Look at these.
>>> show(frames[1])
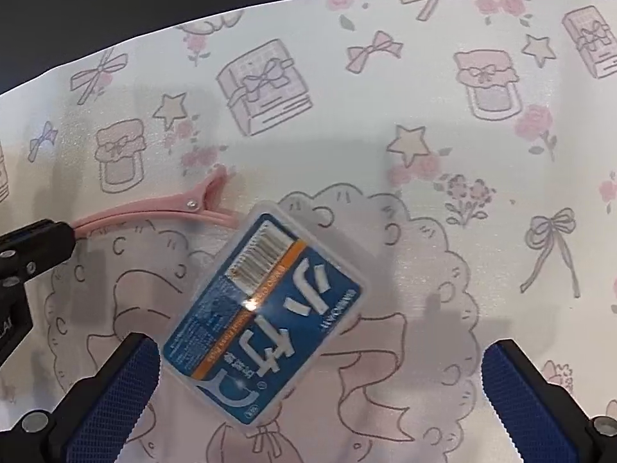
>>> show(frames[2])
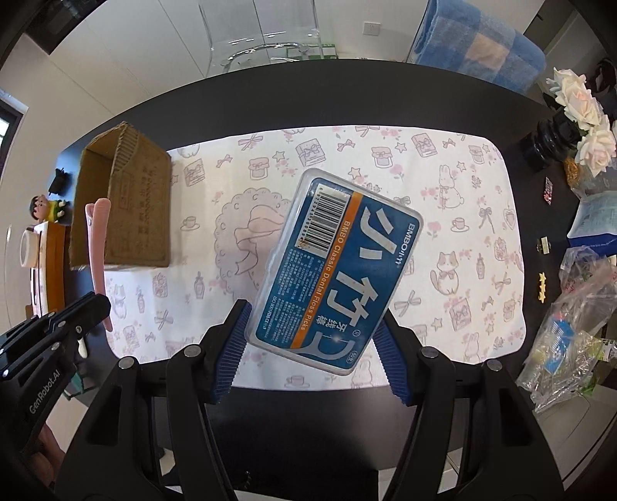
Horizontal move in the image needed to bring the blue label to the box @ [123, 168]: left.
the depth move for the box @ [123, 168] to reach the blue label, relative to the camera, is closer
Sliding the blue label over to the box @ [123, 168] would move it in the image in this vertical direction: up.
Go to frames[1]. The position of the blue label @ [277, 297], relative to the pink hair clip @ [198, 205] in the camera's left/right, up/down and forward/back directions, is 4.0 centimetres right, 3.5 centimetres down and 3.3 centimetres back.
